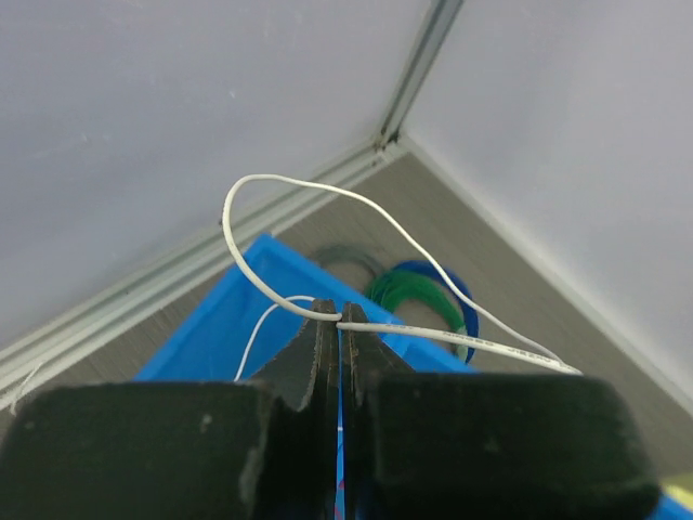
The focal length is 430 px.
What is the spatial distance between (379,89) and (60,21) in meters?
0.412

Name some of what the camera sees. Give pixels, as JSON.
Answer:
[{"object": "white cable", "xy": [271, 177]}]

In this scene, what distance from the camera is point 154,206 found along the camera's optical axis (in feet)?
1.390

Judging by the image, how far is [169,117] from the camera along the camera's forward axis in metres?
0.350

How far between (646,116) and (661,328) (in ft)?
0.924

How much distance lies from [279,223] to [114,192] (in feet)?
0.669

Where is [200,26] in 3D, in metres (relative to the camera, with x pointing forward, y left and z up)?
(0.306, 0.107, 0.171)

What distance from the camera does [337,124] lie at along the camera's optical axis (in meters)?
0.568

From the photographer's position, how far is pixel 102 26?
0.842 ft

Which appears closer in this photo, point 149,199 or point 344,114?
point 149,199

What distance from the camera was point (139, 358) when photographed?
15.99 inches

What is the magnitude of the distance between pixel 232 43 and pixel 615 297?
1.845 feet

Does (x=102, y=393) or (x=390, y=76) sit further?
(x=390, y=76)

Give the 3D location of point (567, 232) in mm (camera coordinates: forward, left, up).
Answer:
(576, -300, 41)

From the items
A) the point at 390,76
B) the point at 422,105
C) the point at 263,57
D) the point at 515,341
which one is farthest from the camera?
the point at 422,105

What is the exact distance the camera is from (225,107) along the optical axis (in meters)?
0.390

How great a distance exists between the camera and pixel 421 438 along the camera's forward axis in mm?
31

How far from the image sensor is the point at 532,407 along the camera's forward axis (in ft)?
0.108
